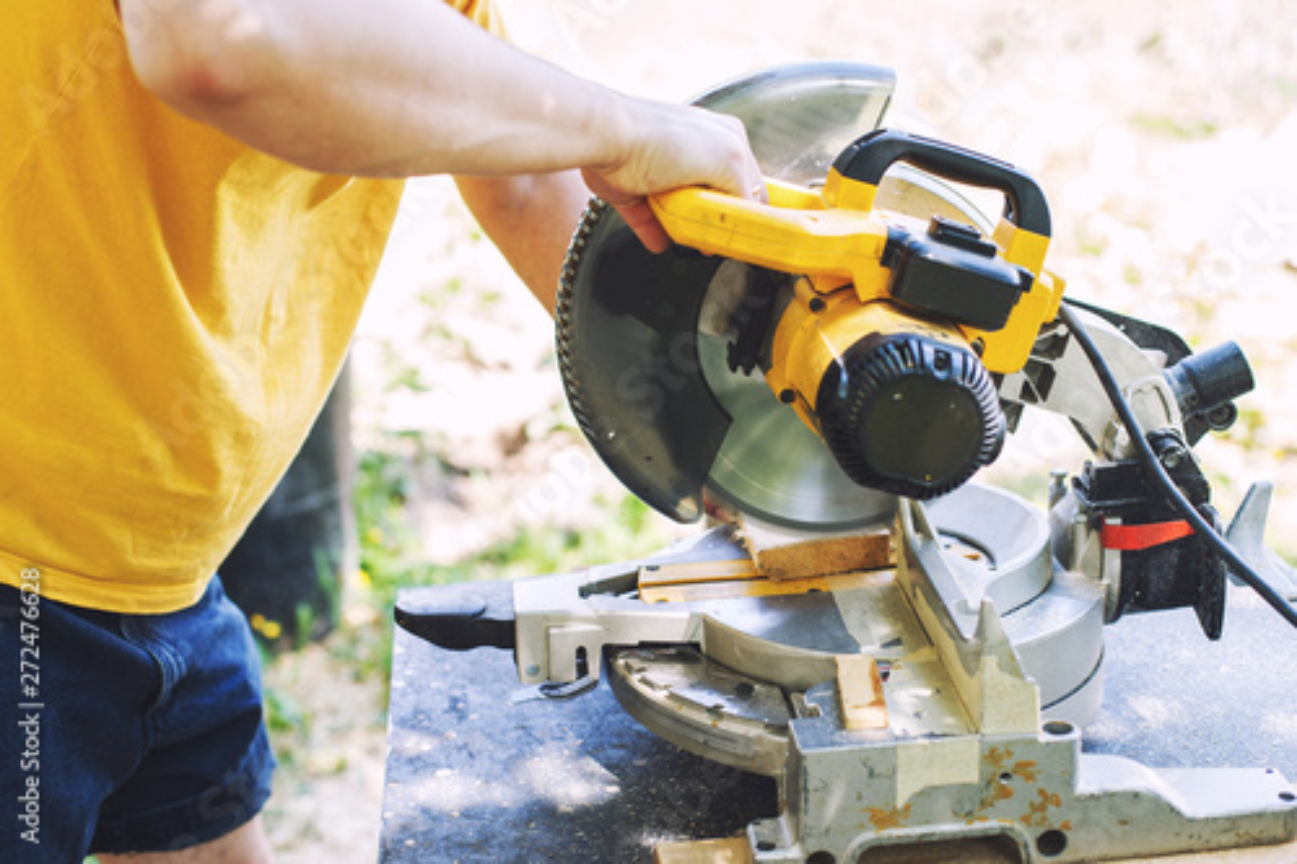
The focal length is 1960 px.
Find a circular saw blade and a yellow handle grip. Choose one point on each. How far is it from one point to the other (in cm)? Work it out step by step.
Circular saw blade: pixel (680, 359), depth ≈ 131.1 cm
Yellow handle grip: pixel (774, 229), depth ≈ 113.3 cm
Offset in the image plane ≈ 8.5 cm
Depth offset = 131.1 - 113.3 = 17.8 cm
Straight-line distance = sqrt(offset in the image plane^2 + depth offset^2) = sqrt(8.5^2 + 17.8^2) = 19.7 cm
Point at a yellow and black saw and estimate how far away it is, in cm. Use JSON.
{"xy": [808, 317], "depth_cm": 117.5}
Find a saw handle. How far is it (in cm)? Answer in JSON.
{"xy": [950, 169], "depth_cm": 117.0}
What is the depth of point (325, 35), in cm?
94.5
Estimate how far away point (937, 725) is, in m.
1.151
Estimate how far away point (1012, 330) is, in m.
1.175
